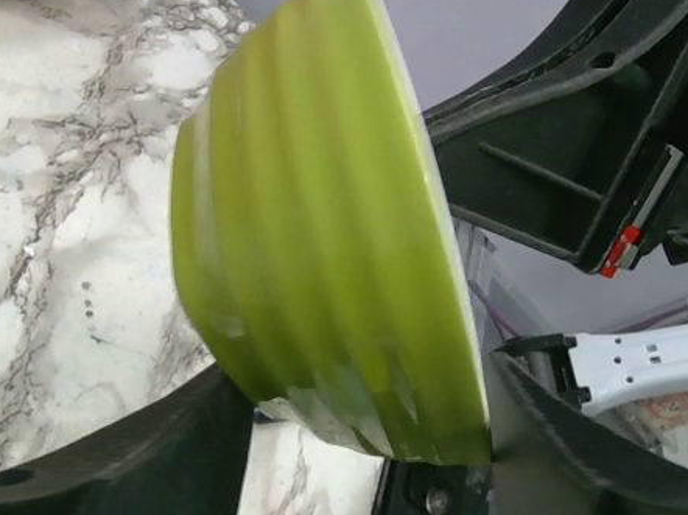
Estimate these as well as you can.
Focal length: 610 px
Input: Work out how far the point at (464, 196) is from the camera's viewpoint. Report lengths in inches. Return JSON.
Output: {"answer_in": 7.8}
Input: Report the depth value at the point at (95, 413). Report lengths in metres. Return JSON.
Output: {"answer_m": 0.365}
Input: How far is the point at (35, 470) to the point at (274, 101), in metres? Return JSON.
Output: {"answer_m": 0.064}
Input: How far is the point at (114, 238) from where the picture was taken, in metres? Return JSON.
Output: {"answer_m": 0.426}
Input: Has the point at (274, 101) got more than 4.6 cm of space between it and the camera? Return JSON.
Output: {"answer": true}
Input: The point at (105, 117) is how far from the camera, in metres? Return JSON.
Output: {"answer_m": 0.464}
